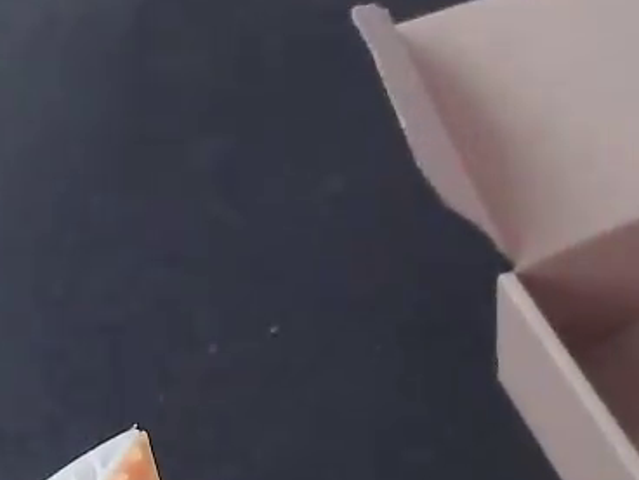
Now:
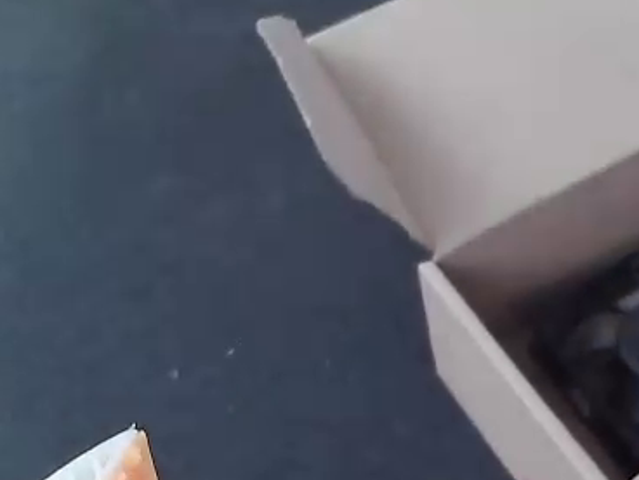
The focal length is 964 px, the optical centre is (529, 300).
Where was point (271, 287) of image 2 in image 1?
[334, 277]
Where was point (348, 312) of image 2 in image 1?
[413, 309]
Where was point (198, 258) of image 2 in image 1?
[259, 239]
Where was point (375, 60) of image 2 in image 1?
[468, 55]
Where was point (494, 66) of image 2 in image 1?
[590, 74]
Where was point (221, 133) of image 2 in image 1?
[289, 108]
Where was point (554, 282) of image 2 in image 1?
[631, 299]
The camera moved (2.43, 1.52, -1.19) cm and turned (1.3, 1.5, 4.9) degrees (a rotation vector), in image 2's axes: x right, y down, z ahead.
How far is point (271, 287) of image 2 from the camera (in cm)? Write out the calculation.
Same point in image 1: (334, 277)
Lens distortion: too large to triangulate
Depth by eye ≈ 49.5 cm
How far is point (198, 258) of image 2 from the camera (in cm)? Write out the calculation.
Same point in image 1: (259, 239)
Lens distortion: too large to triangulate
Depth by eye ≈ 50.7 cm
